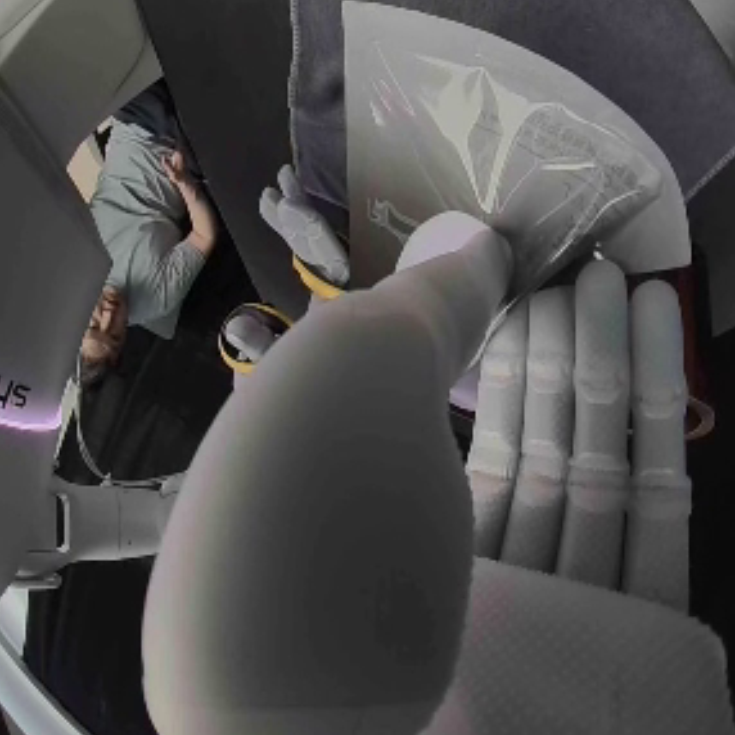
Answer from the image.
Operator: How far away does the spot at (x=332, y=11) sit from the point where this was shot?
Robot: Around 18.8cm
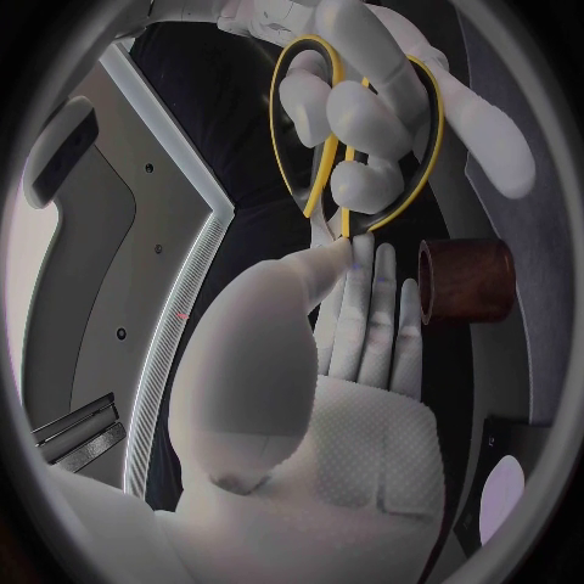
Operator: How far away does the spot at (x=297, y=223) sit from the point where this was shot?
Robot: Around 103.9cm
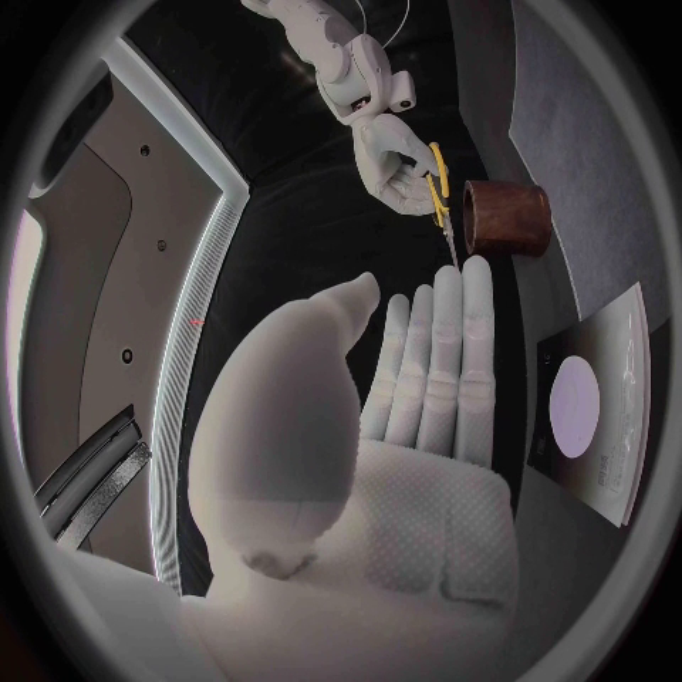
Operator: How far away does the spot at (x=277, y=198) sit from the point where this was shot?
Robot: Around 119.8cm
